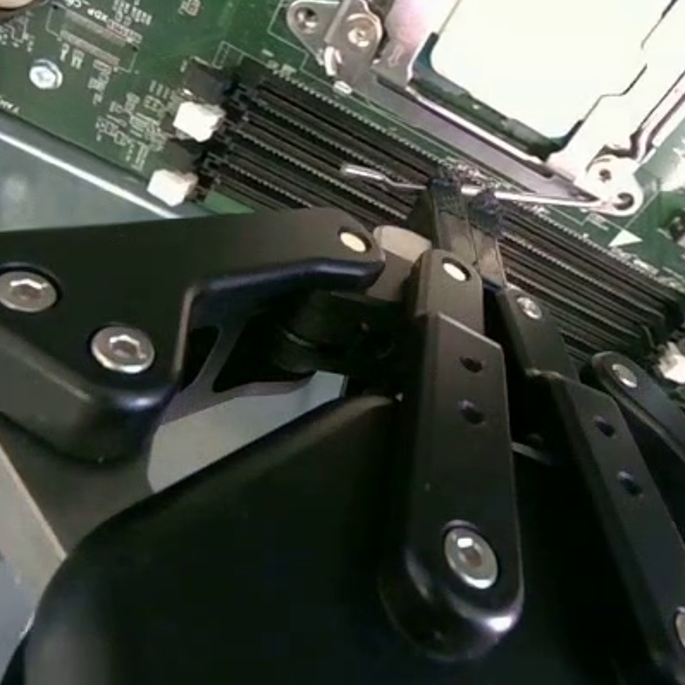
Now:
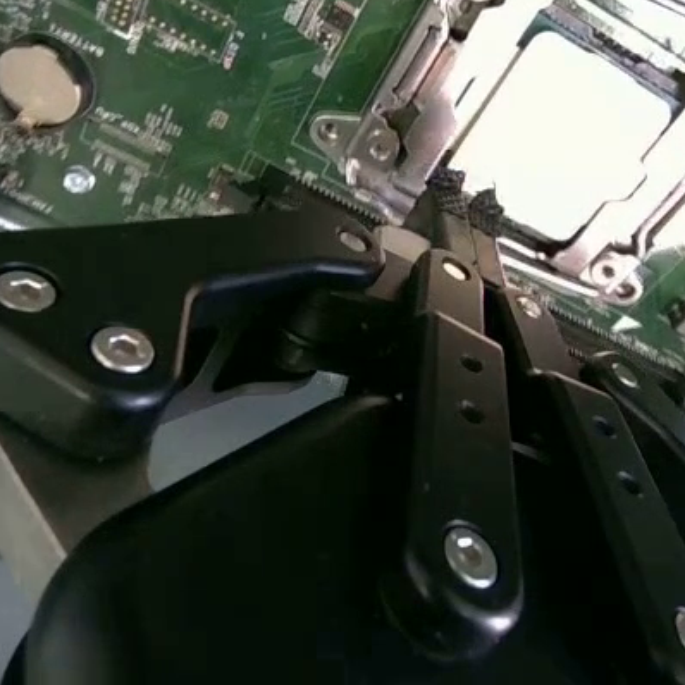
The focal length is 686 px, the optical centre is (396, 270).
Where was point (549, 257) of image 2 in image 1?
[543, 160]
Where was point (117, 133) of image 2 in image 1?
[85, 21]
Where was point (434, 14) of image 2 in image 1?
out of view
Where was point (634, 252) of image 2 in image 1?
[633, 154]
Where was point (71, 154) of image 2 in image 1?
[37, 46]
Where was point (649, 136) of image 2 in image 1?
[649, 19]
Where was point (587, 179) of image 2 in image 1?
[582, 68]
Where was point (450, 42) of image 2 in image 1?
out of view
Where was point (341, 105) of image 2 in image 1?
out of view
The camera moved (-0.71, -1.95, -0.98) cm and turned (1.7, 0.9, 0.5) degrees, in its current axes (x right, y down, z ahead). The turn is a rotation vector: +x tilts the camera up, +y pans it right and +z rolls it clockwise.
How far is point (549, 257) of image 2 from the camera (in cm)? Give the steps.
Same point in image 1: (543, 160)
Lens distortion: small
Without the rotation = (543, 160) rotated by (-1.7, -0.9, -0.5) degrees = (530, 180)
Disparity in y = 180 - 257 = -77 px
Pixels from centre = 180 - 270 = -90 px
Depth = (focal length × move down - pixels from centre × move ahead) / disparity = (686 × (-1.95) - (-90) × (-0.98)) / (-77) = (-1337.7 - 88.2) / (-77) = -1425.9 / (-77) = 18.5 cm
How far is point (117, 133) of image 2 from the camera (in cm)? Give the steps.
Same point in image 1: (85, 21)
Lens distortion: small
Without the rotation = (85, 21) rotated by (-1.7, -0.9, -0.5) degrees = (73, 45)
Disparity in y = 45 - 133 = -88 px
Pixels from centre = 45 - 270 = -225 px
Depth = (focal length × move down - pixels from centre × move ahead) / disparity = (686 × (-1.95) - (-225) × (-0.98)) / (-88) = (-1337.7 - 220.5) / (-88) = -1558.2 / (-88) = 17.7 cm
